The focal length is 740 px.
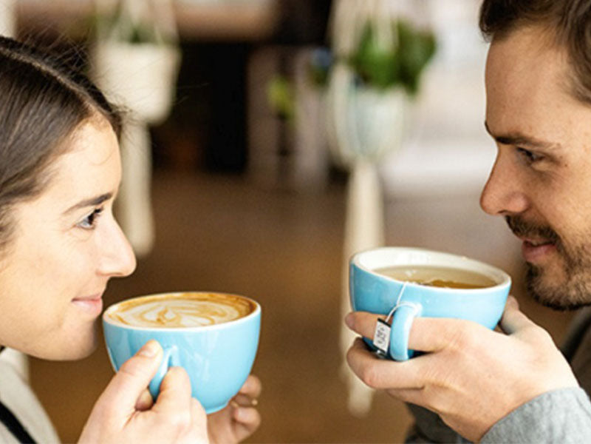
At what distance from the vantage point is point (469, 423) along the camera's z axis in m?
0.91

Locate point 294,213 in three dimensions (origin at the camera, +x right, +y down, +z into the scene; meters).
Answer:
(-0.01, -0.07, 5.65)

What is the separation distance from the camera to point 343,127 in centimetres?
241

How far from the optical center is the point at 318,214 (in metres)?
5.60

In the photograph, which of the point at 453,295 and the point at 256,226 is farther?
the point at 256,226

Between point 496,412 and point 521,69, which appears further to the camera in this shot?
point 521,69

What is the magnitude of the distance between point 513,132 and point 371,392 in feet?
6.48

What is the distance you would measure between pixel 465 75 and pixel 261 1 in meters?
2.01

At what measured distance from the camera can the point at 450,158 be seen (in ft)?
22.3

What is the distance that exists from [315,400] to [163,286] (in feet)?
4.64

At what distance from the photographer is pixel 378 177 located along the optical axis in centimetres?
625

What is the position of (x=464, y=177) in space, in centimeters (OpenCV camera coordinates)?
(157, -41, 682)

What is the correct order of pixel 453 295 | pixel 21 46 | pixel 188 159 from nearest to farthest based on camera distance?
pixel 453 295
pixel 21 46
pixel 188 159

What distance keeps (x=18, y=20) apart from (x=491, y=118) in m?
5.75

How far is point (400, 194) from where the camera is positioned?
6432 millimetres

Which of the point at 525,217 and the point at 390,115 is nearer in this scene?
the point at 525,217

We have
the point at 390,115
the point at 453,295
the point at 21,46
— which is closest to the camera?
the point at 453,295

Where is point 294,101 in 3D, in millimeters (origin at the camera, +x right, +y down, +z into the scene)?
(-4, -448, 2731)

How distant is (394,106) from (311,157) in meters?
4.30

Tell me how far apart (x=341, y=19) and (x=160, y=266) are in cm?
233

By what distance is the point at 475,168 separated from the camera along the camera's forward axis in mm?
6874

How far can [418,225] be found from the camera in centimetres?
541

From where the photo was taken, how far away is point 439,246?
4.87 m
